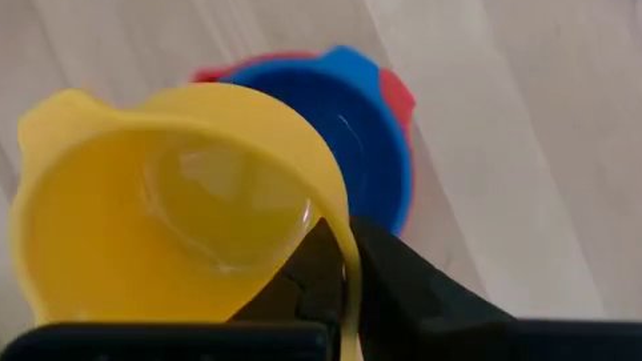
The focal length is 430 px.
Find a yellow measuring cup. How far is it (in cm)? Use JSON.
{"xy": [177, 191], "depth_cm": 12.9}
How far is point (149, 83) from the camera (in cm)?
20.0
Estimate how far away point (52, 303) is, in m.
0.098
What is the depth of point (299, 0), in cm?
19.2
